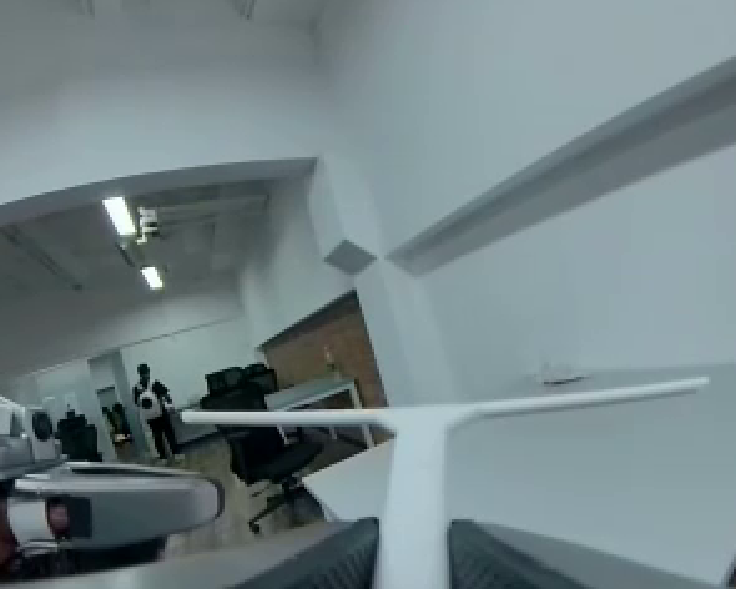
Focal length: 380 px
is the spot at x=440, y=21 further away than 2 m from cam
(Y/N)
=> N
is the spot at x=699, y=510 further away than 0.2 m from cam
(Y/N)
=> Y
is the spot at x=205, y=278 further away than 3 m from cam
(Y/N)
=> Y
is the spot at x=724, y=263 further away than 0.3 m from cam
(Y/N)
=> Y
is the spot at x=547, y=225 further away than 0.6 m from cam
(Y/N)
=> Y
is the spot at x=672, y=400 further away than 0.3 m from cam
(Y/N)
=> Y
